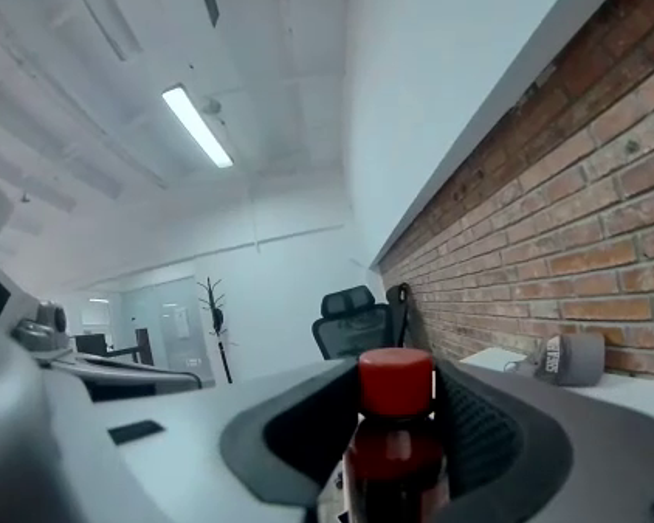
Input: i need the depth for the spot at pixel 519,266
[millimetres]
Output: 528 mm
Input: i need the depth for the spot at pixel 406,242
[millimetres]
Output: 1630 mm
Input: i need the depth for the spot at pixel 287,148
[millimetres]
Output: 3135 mm
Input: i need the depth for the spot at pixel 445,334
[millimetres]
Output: 1233 mm
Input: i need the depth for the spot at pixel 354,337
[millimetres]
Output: 1491 mm
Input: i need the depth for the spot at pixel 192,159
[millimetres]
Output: 3274 mm
